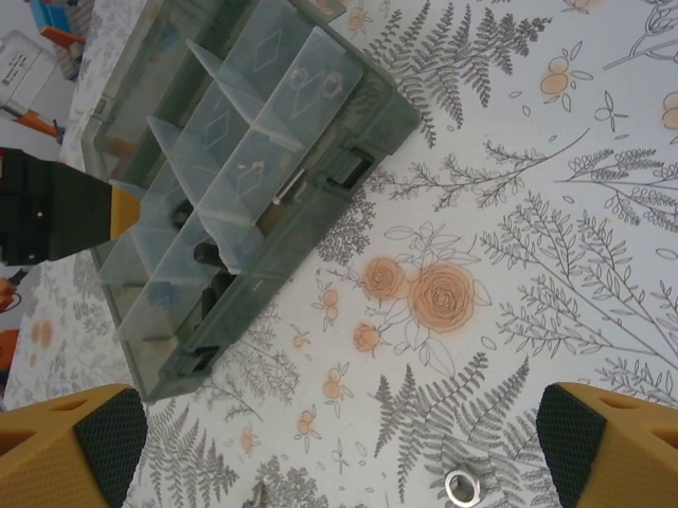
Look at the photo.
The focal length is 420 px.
Which way — left or right — should the gripper slide to avoid the silver nut located at (462,486)?
left
Relative to the gripper, is the box located at (244,180) on the left side?
yes
Should the box located at (244,180) go down or up in the frame in order to reach the silver nut located at (462,486)?
down
